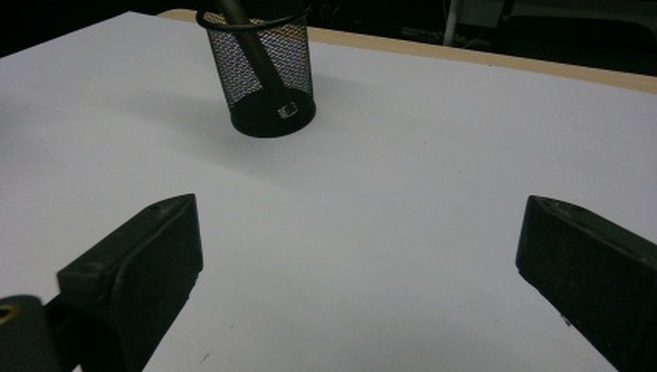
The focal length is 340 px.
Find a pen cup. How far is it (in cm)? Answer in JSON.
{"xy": [261, 53], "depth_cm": 25.1}
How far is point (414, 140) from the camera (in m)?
0.290
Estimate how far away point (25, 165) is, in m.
0.292
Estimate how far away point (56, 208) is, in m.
0.253
